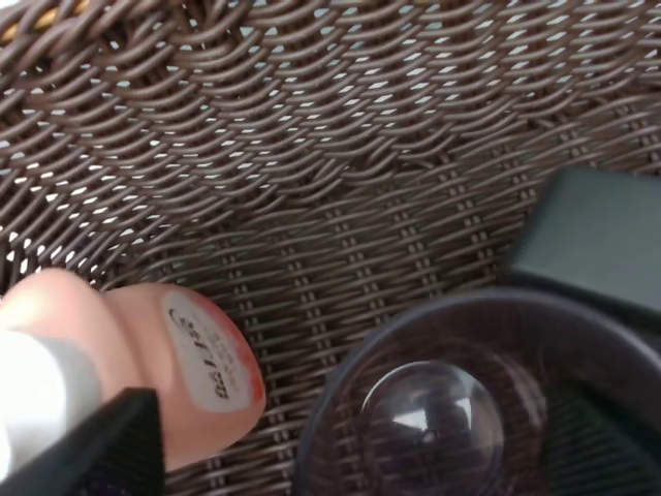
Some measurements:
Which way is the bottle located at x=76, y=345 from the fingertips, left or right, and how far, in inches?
left: 2.0
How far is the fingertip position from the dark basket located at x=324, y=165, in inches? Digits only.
4.4
